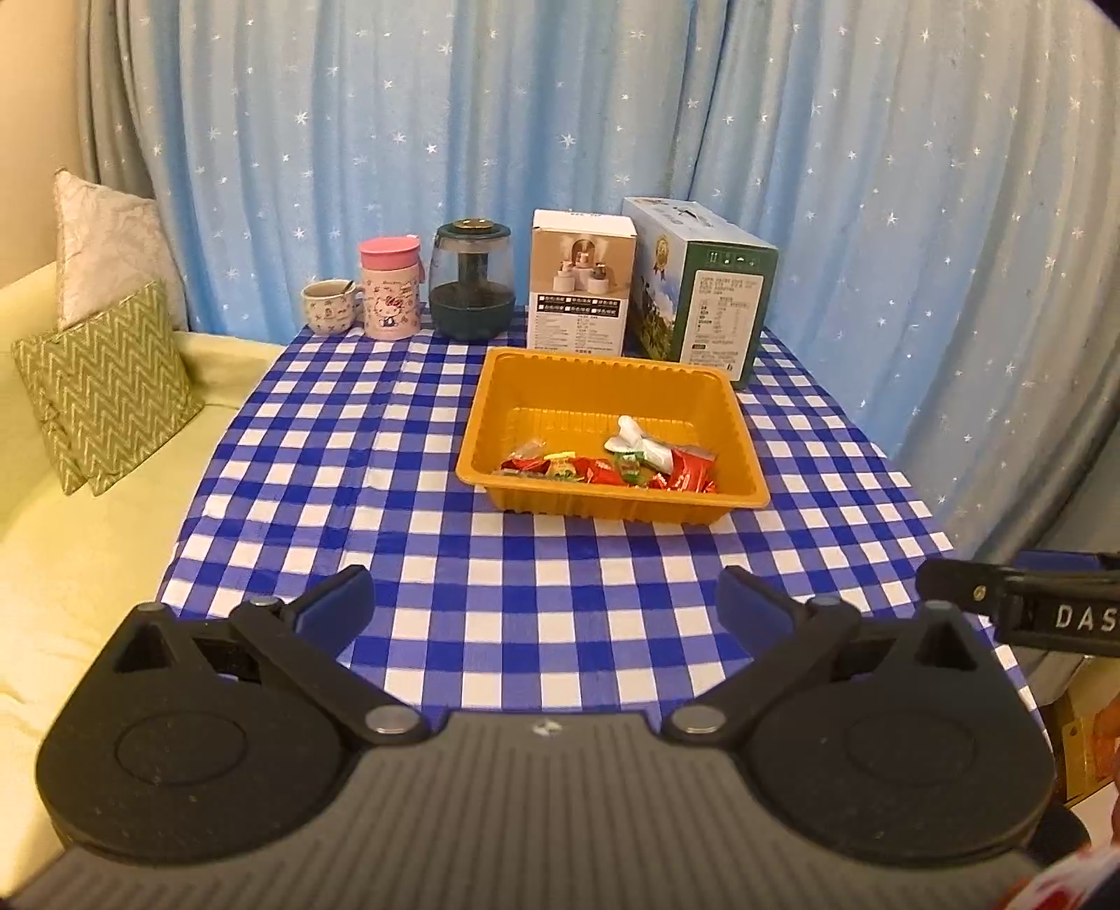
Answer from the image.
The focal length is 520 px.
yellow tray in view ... Yes.
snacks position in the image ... column 607, row 467
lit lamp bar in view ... No.
